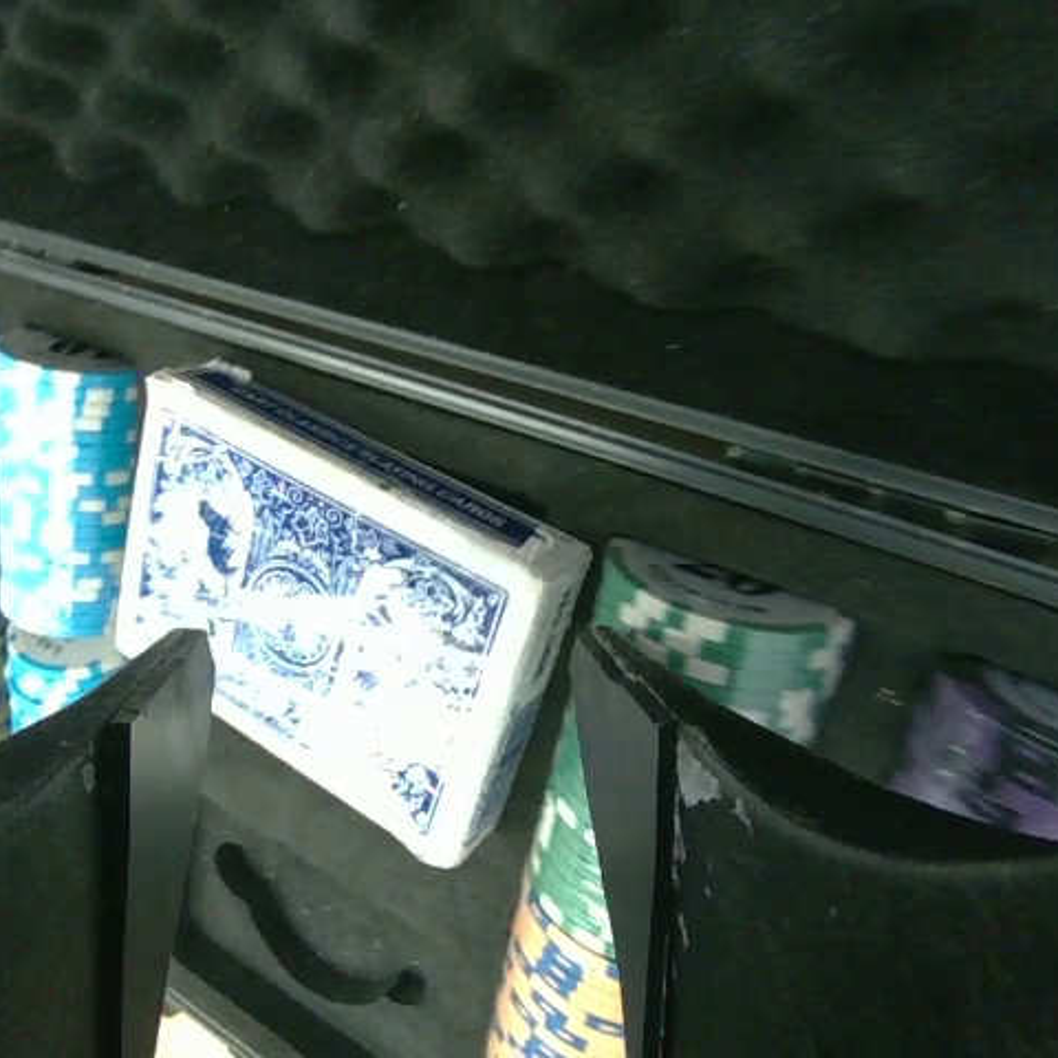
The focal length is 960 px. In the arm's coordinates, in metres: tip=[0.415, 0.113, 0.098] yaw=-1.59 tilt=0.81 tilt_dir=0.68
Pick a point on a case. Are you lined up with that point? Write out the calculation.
Case: at (814, 285)
Where the gripper would land if lowered vertically: (452, 606)
Gap right in the image ≈ 0.049 m
Gap up in the image ≈ 0.054 m
Image right, in the arm's axes = (cos(yaw), sin(yaw)) = (cos(-1.59), sin(-1.59)) = (-0.019, -1.000)
Image up, in the arm's axes = (-sin(yaw), cos(yaw)) = (1.000, -0.019)
Move = gap right × image right + gap up × image up = 0.049 × (-0.019, -1.000) + 0.054 × (1.000, -0.019) = (0.053, -0.050) m
Target = tip + move = (0.415, 0.113) + (0.053, -0.050) = (0.468, 0.063) m
Distance to move = √(0.053² + (-0.050)²) = 0.073 m
Lined up (within 0.02 m)? 0.073 ≥ 0.02, so no
